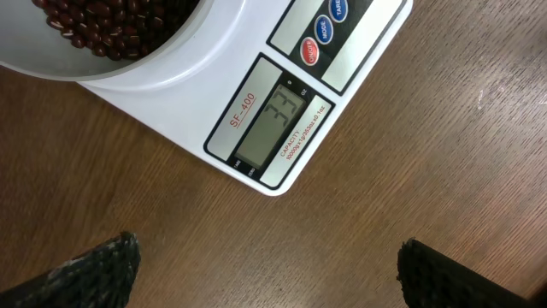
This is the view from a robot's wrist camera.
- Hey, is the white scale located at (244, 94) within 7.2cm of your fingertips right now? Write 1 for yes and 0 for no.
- 0
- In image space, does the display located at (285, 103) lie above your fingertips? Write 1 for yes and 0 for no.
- 1
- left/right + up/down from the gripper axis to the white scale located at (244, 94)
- 1.7cm to the left and 3.1cm up
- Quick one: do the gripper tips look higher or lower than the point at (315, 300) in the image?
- higher
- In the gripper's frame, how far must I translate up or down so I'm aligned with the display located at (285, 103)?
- 2.5cm up
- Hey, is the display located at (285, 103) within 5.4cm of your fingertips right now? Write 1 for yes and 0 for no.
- 0
